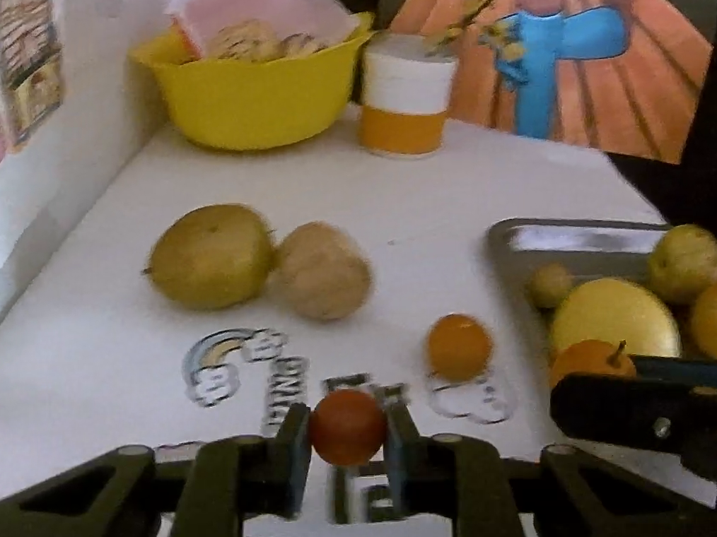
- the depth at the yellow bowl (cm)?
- about 39.5 cm
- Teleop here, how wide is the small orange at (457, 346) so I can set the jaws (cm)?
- about 3.1 cm
